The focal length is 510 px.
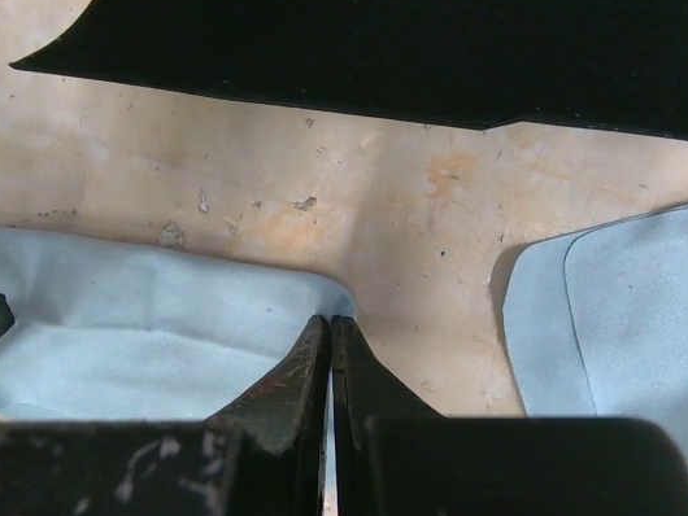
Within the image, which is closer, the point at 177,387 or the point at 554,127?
the point at 554,127

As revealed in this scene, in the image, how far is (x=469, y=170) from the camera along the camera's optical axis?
0.14m

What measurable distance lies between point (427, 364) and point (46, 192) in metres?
0.13

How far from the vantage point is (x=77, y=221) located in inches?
6.27

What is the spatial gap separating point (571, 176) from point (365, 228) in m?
0.06

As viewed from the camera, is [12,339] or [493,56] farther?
[12,339]

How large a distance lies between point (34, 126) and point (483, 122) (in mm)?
135

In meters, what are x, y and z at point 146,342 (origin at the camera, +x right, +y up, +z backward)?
(-0.062, -0.027, -0.161)

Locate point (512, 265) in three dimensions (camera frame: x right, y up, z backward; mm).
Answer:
(47, -2, -142)

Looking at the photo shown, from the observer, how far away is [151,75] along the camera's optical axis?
0.11 m

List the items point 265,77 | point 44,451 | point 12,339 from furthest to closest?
point 12,339 → point 265,77 → point 44,451

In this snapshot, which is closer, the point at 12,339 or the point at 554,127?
the point at 554,127

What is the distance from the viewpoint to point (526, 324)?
0.468ft

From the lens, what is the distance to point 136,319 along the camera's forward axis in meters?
0.16

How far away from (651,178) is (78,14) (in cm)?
16.8

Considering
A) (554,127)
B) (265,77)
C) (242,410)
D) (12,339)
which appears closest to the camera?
(242,410)

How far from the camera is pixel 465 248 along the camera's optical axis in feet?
0.47

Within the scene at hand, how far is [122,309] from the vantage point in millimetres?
159

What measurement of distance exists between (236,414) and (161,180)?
0.315 feet

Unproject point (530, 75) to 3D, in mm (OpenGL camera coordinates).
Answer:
(42, 41, -114)

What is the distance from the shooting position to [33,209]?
161 mm

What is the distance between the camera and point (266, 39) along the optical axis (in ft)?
0.42

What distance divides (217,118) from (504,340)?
0.10m
